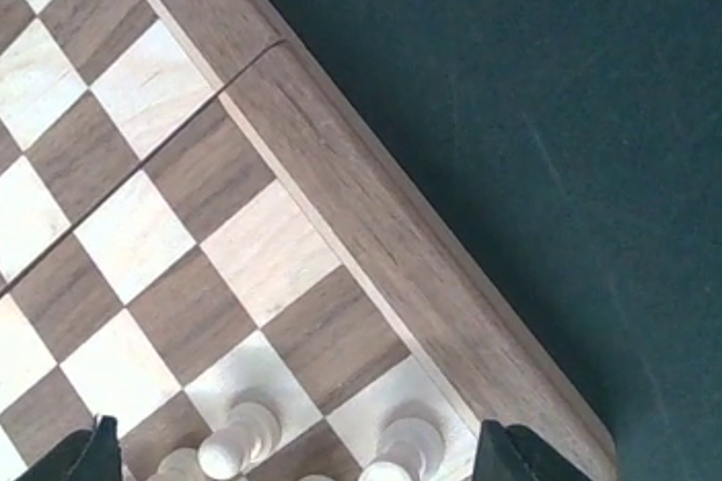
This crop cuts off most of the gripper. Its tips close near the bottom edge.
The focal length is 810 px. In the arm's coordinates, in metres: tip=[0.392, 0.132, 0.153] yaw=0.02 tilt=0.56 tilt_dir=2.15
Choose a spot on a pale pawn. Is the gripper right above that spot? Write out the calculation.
Pale pawn: at (410, 455)
Spot straight below the gripper: (440, 323)
Gap right in the picture ≈ -0.006 m
Gap up in the picture ≈ -0.029 m
Picture right, in the arm's axes = (cos(yaw), sin(yaw)) = (cos(0.02), sin(0.02)) = (1.000, 0.020)
Picture up, in the arm's axes = (-sin(yaw), cos(yaw)) = (-0.020, 1.000)
Move = gap right · picture right + gap up · picture up = -0.006 · (1.000, 0.020) + (-0.029) · (-0.020, 1.000) = (-0.005, -0.029) m
Target = tip + move = (0.392, 0.132) + (-0.005, -0.029) = (0.387, 0.103) m
Distance to move = √((-0.005)² + (-0.029)²) = 0.029 m
Lined up (within 0.02 m)? 0.029 ≥ 0.02, so no
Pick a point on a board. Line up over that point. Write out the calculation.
Board: at (134, 196)
Spot straight below the gripper: (440, 323)
Gap right in the picture ≈ -0.089 m
Gap up in the picture ≈ 0.034 m
Picture right, in the arm's axes = (cos(yaw), sin(yaw)) = (cos(0.02), sin(0.02)) = (1.000, 0.020)
Picture up, in the arm's axes = (-sin(yaw), cos(yaw)) = (-0.020, 1.000)
Move = gap right · picture right + gap up · picture up = -0.089 · (1.000, 0.020) + 0.034 · (-0.020, 1.000) = (-0.090, 0.032) m
Target = tip + move = (0.392, 0.132) + (-0.090, 0.032) = (0.302, 0.164) m
Distance to move = √((-0.090)² + 0.032²) = 0.096 m
Lined up before the move (within 0.02 m)? 0.096 ≥ 0.02, so no
